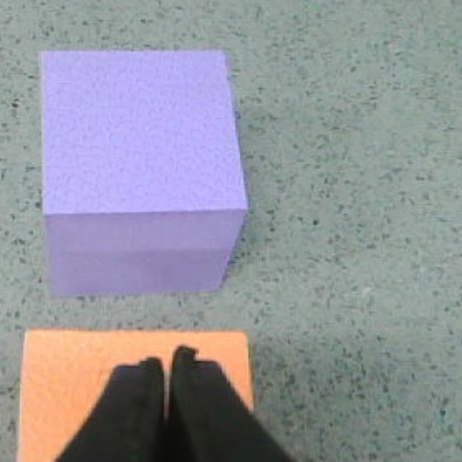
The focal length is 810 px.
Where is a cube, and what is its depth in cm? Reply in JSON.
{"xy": [143, 181], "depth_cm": 24.3}
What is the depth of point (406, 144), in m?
0.33
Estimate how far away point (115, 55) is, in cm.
26.5
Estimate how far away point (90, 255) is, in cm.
25.9
